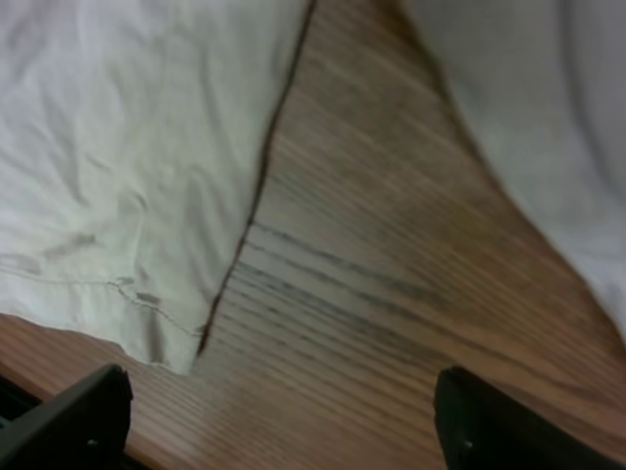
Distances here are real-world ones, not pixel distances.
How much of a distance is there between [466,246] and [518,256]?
1.8cm

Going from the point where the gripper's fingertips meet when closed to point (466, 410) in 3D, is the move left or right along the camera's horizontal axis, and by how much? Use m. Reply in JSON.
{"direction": "right", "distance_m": 0.036}

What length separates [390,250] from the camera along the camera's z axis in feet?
0.54

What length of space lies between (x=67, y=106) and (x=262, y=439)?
18.4 centimetres

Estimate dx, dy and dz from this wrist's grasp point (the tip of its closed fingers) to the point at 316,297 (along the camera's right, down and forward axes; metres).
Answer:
(0.008, -0.008, 0.084)

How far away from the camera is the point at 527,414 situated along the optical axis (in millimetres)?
72

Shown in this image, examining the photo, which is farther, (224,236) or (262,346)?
(262,346)

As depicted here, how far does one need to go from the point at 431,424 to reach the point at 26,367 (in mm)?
225

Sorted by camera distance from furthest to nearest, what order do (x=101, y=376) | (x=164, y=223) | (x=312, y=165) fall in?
(x=164, y=223) → (x=312, y=165) → (x=101, y=376)

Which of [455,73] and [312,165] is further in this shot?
[312,165]

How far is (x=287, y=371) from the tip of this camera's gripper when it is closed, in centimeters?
10.8

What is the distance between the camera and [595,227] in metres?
0.15

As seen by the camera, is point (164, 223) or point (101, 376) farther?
point (164, 223)

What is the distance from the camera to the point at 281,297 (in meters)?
0.18

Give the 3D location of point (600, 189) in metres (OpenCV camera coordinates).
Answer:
(0.092, -0.014, 0.142)

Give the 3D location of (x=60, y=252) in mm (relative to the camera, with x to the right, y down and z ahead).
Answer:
(-121, 8, 193)

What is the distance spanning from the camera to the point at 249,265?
17.7 centimetres

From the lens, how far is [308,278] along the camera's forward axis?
175 mm

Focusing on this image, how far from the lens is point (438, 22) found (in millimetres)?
129

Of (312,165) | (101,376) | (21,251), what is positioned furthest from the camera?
(21,251)

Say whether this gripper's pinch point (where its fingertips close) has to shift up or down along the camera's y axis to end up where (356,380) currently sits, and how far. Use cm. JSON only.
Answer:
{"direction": "down", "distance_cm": 3.1}

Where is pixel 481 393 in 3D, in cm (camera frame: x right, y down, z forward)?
(3.1, 2.9, 7.9)

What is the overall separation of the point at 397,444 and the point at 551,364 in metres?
0.08

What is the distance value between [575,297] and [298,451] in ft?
0.49

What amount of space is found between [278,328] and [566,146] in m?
0.13

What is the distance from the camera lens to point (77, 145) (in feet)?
0.55

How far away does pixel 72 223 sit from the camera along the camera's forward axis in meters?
0.18
